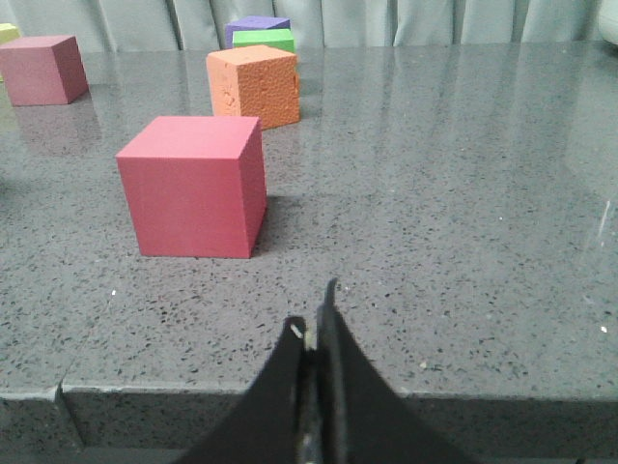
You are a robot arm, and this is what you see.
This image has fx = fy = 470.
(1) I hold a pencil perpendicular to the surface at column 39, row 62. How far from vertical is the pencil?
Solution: 88 deg
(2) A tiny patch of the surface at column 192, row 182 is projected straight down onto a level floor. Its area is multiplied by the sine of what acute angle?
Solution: 1 deg
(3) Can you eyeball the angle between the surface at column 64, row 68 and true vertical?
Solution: 2 deg
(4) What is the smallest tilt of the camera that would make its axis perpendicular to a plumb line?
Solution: 33 deg
